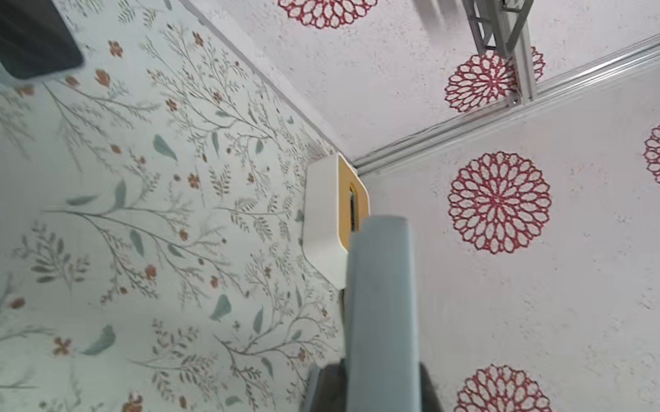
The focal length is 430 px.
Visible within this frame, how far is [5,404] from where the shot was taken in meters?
0.281

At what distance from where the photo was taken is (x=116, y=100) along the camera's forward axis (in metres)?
0.408

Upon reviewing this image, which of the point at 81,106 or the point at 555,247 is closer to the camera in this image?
the point at 81,106

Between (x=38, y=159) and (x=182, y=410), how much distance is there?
21.6 centimetres

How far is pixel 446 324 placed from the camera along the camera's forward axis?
853mm

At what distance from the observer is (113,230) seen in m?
0.373

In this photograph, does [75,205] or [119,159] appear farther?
[119,159]

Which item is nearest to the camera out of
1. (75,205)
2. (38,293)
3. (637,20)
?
(38,293)

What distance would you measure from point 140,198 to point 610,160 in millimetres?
810

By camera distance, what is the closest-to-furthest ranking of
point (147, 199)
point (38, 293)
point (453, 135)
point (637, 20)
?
point (38, 293)
point (147, 199)
point (637, 20)
point (453, 135)

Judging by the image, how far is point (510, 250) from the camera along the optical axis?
83.0cm

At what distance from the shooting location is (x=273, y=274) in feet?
1.827

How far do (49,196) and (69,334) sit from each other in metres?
0.092

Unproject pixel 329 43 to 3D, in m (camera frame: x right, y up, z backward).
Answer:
(-0.002, 0.263, -0.705)

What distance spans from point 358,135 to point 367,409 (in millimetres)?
903

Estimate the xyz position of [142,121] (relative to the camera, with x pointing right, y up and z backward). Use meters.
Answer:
(-0.180, 0.080, -0.431)

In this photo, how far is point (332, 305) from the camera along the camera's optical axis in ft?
2.205

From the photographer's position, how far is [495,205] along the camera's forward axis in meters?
0.867

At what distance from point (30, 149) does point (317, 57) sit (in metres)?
0.490

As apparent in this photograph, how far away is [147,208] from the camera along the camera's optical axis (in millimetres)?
408

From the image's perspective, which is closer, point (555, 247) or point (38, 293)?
point (38, 293)

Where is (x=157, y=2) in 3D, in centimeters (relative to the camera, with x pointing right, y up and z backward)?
(-20.1, 22.6, -49.9)

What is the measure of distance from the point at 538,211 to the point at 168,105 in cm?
69.5
